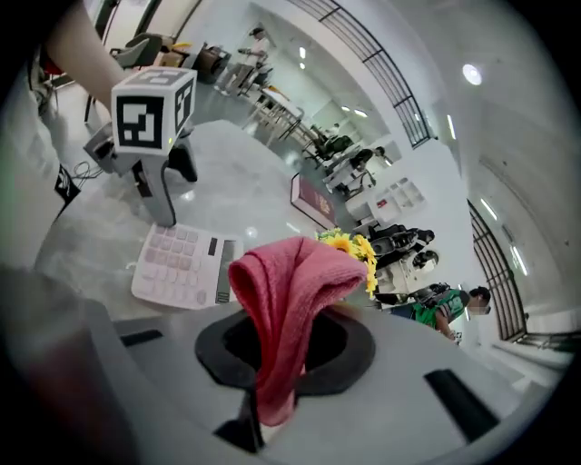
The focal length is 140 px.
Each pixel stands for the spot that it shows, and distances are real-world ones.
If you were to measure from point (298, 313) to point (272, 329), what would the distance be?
19mm

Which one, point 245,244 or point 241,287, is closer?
point 241,287

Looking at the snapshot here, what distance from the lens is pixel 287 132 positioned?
121.21 inches

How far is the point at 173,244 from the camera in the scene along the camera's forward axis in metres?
0.162

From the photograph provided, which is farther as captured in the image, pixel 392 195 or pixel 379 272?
pixel 392 195

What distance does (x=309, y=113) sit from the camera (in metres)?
4.169

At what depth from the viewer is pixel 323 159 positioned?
3.253 metres

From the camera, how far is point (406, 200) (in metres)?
2.790

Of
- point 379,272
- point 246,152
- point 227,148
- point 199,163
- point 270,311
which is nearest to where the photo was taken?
point 270,311

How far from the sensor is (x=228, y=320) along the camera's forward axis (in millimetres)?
63

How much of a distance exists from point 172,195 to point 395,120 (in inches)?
190.43

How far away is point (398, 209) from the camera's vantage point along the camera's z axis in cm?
290.0

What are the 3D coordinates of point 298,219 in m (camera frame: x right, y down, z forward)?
(0.026, -0.027, 0.444)

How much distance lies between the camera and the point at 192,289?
0.497 ft

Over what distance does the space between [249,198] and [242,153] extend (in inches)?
7.43

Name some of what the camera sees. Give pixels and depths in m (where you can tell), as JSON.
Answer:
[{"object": "cloth", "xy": [286, 300]}, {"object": "calculator", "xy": [182, 268], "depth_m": 0.156}]

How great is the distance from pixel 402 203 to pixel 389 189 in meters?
0.595

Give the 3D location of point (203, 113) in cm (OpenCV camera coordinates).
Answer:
(-138.8, -184.0, 158.1)
